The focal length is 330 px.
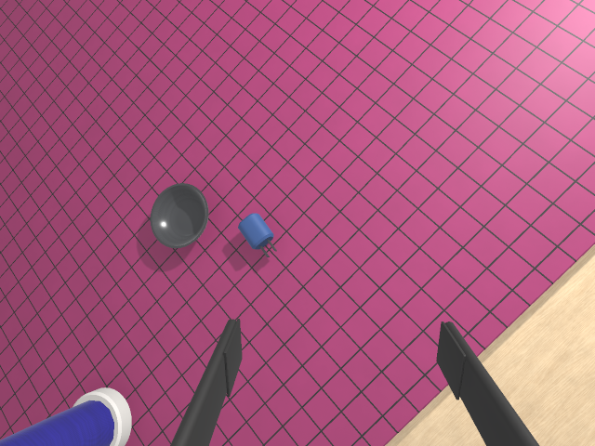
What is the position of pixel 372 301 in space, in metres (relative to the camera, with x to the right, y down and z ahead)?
(0.092, 0.096, 0.399)

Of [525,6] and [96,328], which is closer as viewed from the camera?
[525,6]

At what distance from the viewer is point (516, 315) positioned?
353mm

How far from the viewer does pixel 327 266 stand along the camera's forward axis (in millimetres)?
421

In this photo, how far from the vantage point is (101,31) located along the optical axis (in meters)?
0.597

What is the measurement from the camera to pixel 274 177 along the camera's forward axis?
1.512 feet

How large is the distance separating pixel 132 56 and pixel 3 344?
1.668 ft

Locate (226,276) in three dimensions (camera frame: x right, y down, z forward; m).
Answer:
(-0.095, 0.073, 0.459)

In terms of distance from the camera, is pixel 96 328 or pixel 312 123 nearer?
pixel 312 123

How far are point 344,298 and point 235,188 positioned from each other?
214 mm

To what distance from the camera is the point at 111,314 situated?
1.650ft

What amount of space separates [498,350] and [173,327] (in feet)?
3.171

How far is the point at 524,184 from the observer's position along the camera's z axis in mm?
370

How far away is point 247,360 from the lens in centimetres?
43.3

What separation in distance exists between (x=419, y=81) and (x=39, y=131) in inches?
24.87

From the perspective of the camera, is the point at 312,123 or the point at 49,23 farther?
the point at 49,23

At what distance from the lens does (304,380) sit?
1.340 ft
